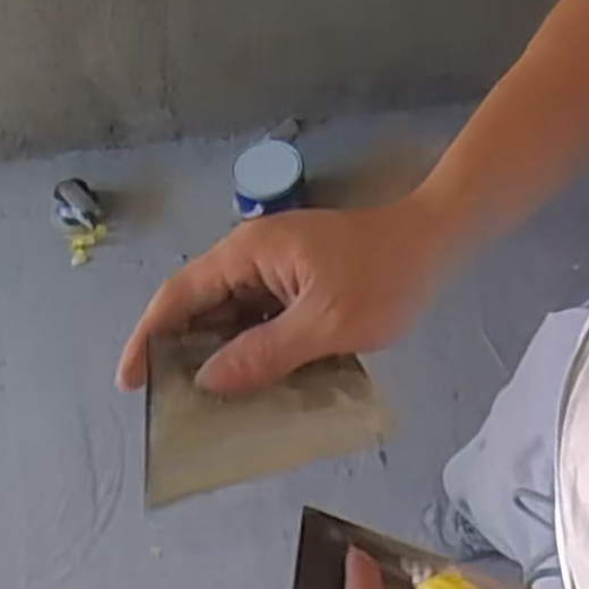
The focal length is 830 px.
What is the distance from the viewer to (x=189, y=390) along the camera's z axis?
353 mm

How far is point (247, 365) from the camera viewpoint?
351 millimetres

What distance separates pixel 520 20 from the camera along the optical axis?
6.167 ft

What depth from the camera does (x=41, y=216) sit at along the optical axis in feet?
5.919

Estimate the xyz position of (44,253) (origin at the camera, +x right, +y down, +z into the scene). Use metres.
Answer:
(-0.513, -0.092, 1.767)

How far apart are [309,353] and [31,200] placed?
1.593 meters

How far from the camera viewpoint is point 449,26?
6.065 ft

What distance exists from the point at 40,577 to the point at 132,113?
3.022 feet

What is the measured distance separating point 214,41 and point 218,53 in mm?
39

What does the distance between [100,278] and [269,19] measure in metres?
0.640

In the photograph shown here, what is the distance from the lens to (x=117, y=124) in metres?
1.848

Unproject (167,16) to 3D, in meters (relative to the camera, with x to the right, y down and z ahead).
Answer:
(-0.253, -0.553, 1.605)

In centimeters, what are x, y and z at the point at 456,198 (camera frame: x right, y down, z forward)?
(7.6, -4.5, 38.2)

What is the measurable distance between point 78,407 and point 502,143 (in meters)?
1.318

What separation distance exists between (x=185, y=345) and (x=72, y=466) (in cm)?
124.1

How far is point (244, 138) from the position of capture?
1.903 meters

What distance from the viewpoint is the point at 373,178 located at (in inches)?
70.79

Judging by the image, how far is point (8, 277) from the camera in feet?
5.702
